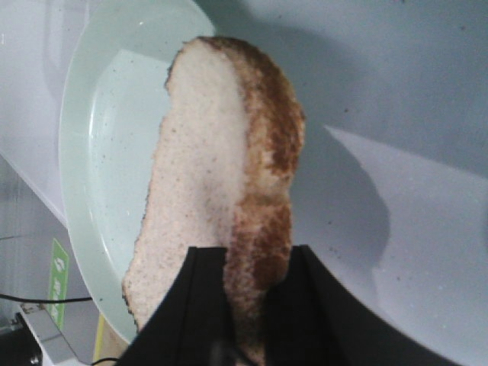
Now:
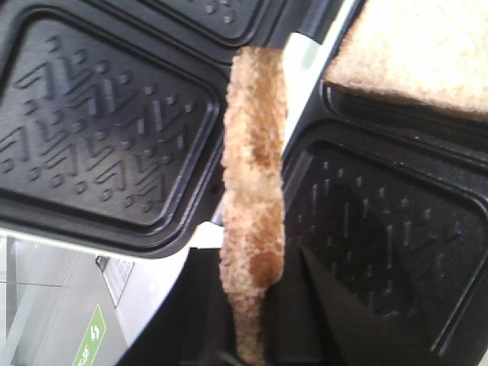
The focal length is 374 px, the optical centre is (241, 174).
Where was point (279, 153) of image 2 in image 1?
moved
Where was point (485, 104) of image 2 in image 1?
out of view
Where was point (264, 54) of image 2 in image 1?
moved
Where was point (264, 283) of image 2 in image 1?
moved
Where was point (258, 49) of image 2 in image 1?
moved
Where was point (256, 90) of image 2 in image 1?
moved
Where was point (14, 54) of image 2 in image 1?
out of view
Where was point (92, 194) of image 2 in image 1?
out of view
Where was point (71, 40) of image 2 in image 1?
out of view
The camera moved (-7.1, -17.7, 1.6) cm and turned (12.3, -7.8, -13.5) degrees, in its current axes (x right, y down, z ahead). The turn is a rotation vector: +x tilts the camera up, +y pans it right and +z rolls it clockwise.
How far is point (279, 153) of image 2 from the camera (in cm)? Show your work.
Match in image 1: it moved, so can't triangulate
Estimated depth ≈ 9.9 cm
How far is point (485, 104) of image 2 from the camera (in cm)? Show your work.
Match in image 1: out of view, so can't triangulate
Estimated depth ≈ 13.6 cm
